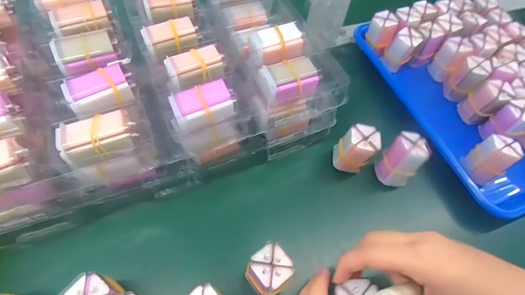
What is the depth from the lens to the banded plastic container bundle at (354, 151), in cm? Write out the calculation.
Opposite edges: (375, 127), (335, 169)
True size across the line of sight ≈ 6.6 cm
Size in pixels = √((375 − 335)² + (169 − 127)²) = 58 px
Focal length ≈ 310 px
Depth = focal length × true size ÷ size in pixels = 310 × 6.6 ÷ 58 = 35.3 cm
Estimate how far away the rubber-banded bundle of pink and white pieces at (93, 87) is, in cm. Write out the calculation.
Opposite edges: (67, 101), (127, 81)
True size across the line of sight ≈ 6.2 cm
Size in pixels = √((127 − 67)² + (101 − 81)²) = 63 px
Depth = focal length × true size ÷ size in pixels = 310 × 6.2 ÷ 63 = 30.5 cm
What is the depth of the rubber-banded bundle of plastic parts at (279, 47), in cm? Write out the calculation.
Opposite edges: (249, 51), (303, 36)
True size across the line of sight ≈ 6.3 cm
Size in pixels = √((303 − 249)² + (51 − 36)²) = 56 px
Depth = focal length × true size ÷ size in pixels = 310 × 6.3 ÷ 56 = 34.9 cm
